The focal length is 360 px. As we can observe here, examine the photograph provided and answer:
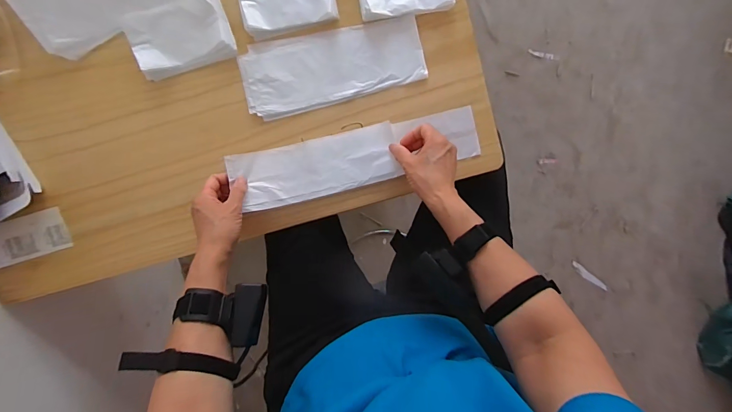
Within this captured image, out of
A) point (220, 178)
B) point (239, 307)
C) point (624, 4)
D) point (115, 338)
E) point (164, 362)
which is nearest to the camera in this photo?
point (164, 362)

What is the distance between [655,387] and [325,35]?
1.239 meters

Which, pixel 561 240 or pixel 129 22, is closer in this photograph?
pixel 129 22

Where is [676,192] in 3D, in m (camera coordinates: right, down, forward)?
(0.868, -0.036, 1.015)

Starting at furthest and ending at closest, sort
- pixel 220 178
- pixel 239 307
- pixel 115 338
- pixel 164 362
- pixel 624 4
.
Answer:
1. pixel 624 4
2. pixel 115 338
3. pixel 220 178
4. pixel 239 307
5. pixel 164 362

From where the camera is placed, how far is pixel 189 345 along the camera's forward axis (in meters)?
0.373

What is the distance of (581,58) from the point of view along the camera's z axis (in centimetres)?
97.8

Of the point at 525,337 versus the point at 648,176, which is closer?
the point at 525,337

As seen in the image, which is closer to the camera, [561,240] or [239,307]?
[239,307]

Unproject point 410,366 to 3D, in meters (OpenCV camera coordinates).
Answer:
(0.051, 0.184, 0.417)

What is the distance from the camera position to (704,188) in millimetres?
1017

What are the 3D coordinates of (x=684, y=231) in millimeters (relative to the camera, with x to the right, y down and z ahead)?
(906, 73, 1032)

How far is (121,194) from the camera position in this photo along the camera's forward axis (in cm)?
53.5

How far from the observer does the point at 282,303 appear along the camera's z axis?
559 mm

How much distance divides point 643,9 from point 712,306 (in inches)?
33.58

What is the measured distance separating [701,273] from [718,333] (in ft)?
0.532

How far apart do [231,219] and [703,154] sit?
48.75 inches

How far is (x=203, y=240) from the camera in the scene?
440 millimetres

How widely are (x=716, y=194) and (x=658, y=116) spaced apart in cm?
27.6

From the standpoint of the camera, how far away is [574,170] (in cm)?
102.0

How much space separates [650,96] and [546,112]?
0.288 metres

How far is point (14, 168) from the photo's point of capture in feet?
1.605

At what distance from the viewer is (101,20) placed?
0.488 metres
